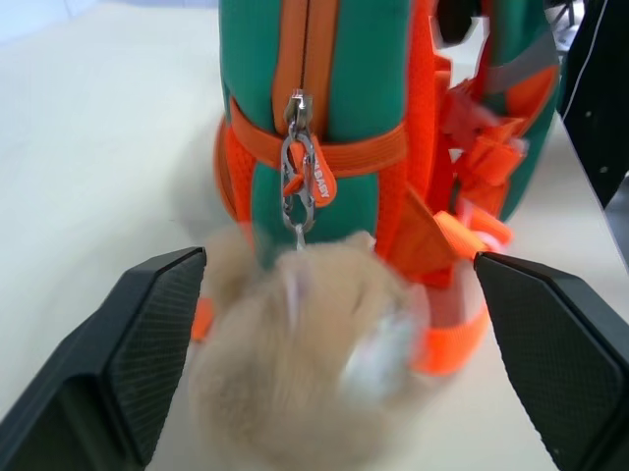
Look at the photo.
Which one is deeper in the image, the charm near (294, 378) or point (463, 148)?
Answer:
Point (463, 148).
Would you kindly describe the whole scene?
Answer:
A green and orange bag with straps stands on a white surface, with a metal clip hanging from its zipper. A blurry, fluffy tan item hangs from the clip in the foreground, between two black gripper fingers. Something dark and a thin pale cable can be seen at the upper right.
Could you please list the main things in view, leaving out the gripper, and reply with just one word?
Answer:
Backpack
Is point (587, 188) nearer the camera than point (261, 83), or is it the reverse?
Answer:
Point (261, 83).
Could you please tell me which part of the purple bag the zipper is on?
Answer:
The bag is green and orange, not purple; the zipper is on the side facing the camera.
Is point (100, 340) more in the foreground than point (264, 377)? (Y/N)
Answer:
Y.
